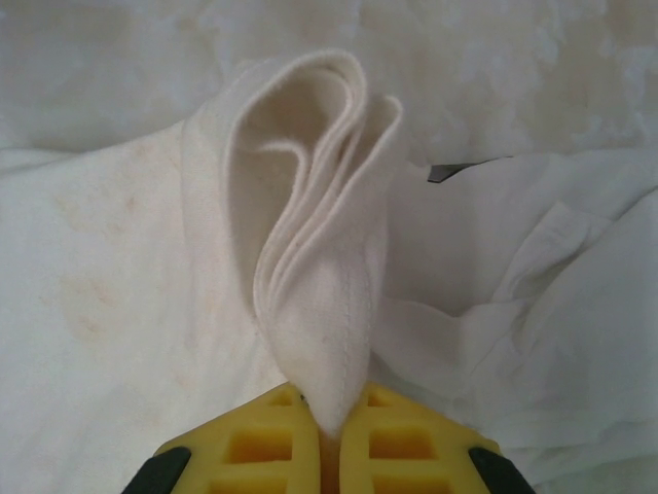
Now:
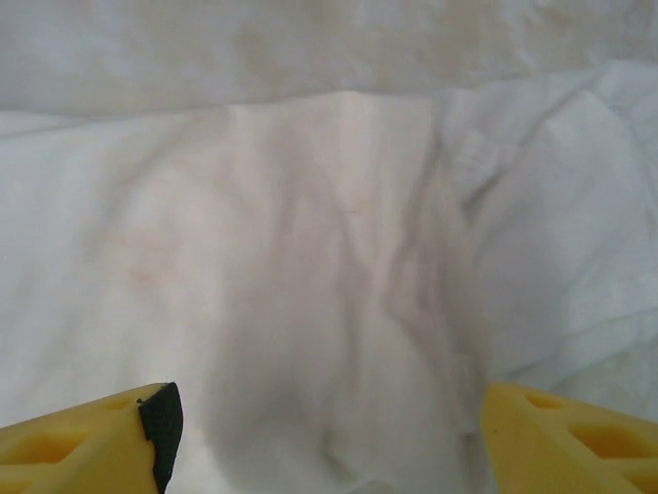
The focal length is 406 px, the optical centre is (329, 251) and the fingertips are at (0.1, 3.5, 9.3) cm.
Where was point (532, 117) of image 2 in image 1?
[631, 191]
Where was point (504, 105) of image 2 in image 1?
[602, 175]
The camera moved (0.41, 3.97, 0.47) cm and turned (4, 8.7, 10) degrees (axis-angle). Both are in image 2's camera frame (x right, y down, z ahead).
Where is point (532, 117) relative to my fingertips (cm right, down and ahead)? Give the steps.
Same point in image 1: (631, 191)
Lens distortion: small
Corrected for the turn = (631, 191) rotated by (-4, -8.7, -10) degrees = (531, 182)
Parallax in y = 182 − 117 = 65 px
Pixels from centre = 182 − 251 = -69 px
Depth = (focal length × move down − pixels from centre × move ahead) / parallax = (406 × 3.97 − (-69) × 0.47) / 65 = (1611.82 − (-32.43)) / 65 = 1644.25 / 65 = 25.3 cm
Right of the camera = (x − centre x) × depth / focal length = (532 − 329) × 25.3 / 406 = 12.7 cm
Down from the camera = (y − centre y) × depth / focal length = (117 − 251) × 25.3 / 406 = -8.4 cm
Offset = (right, down, depth) − fingertips = (12.7, -8.4, 25.3) − (0.1, 3.5, 9.3) = (12.6, -11.9, 16.0) cm
Is that point where the fingertips would close? no
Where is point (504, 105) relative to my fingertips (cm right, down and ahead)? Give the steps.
Same point in image 1: (602, 175)
Lens distortion: small
Corrected for the turn = (602, 175) rotated by (-4, -8.7, -10) degrees = (505, 172)
Parallax in y = 172 − 105 = 67 px
Pixels from centre = 172 − 251 = -79 px
Depth = (focal length × move down − pixels from centre × move ahead) / parallax = (406 × 3.97 − (-79) × 0.47) / 67 = (1611.82 − (-37.13)) / 67 = 1648.95 / 67 = 24.6 cm
Right of the camera = (x − centre x) × depth / focal length = (504 − 329) × 24.6 / 406 = 10.6 cm
Down from the camera = (y − centre y) × depth / focal length = (105 − 251) × 24.6 / 406 = -8.8 cm
Offset = (right, down, depth) − fingertips = (10.6, -8.8, 24.6) − (0.1, 3.5, 9.3) = (10.5, -12.3, 15.3) cm
Is that point where the fingertips would close? no
